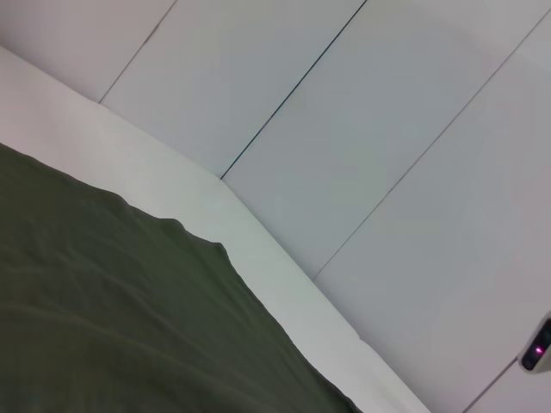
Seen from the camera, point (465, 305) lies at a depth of 93 centimeters.
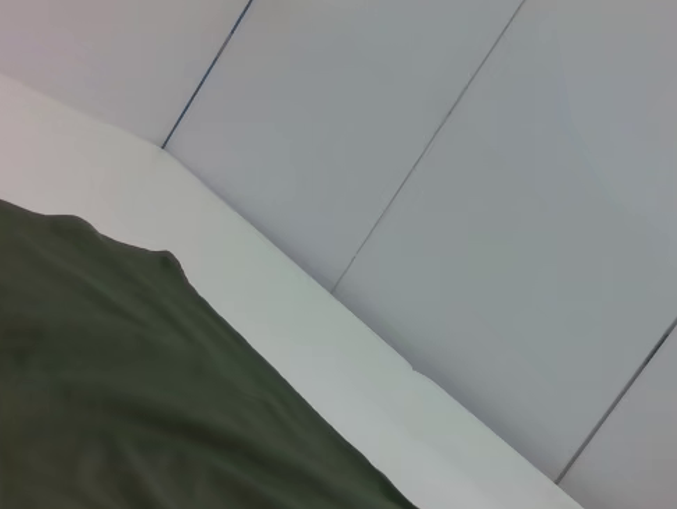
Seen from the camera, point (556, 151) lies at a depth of 100 centimeters.
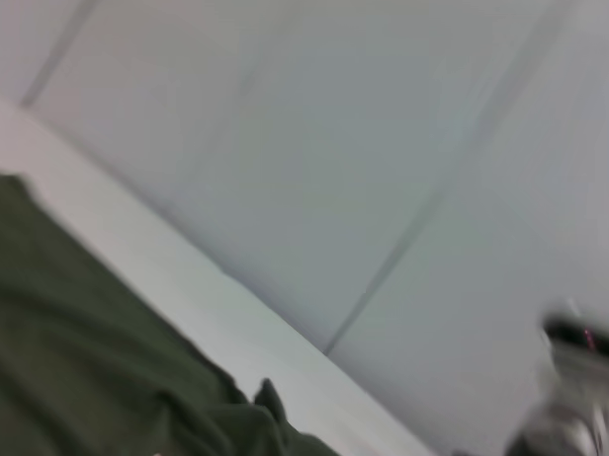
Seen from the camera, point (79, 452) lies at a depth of 30 centimeters.
